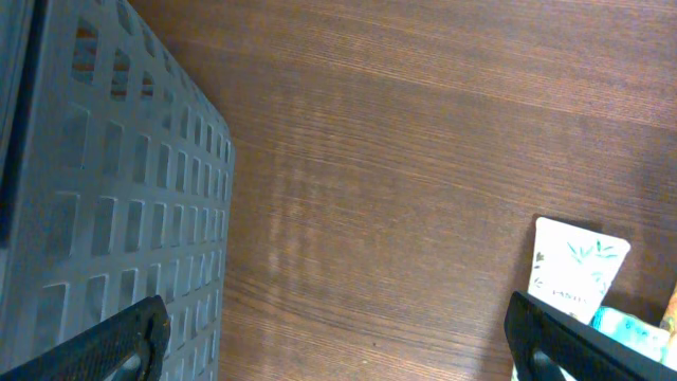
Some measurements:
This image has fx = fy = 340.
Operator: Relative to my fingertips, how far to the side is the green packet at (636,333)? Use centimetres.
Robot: Something like 26.2 centimetres right.
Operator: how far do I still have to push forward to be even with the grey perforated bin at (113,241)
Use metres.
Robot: Around 0.065 metres to go.
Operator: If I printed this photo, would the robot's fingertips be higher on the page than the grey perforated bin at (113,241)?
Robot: No.
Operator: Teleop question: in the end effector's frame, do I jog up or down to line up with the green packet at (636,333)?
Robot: Go down.
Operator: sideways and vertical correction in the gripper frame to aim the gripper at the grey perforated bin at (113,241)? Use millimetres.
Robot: Move 108 millimetres left and 22 millimetres down.
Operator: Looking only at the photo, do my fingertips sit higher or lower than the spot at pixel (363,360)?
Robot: In the photo, the fingertips appear higher than the spot at pixel (363,360).
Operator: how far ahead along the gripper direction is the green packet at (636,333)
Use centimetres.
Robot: It's 14.5 centimetres.
